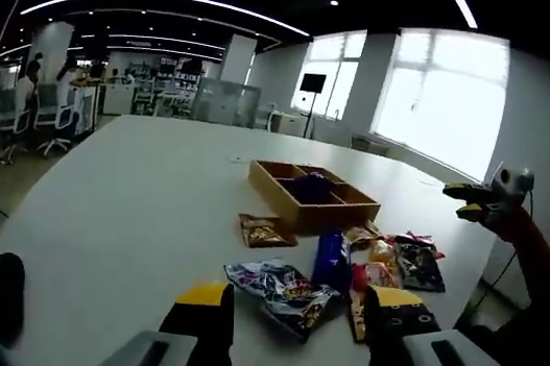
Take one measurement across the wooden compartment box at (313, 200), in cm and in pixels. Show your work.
Real size ≈ 23.4 cm
Opposite edges: (261, 194), (379, 208)
Size in pixels = sqrt((379 - 261)^2 + (208 - 194)^2) = 119 px
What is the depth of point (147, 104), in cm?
394.4
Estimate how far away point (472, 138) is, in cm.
179.7
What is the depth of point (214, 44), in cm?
491.0
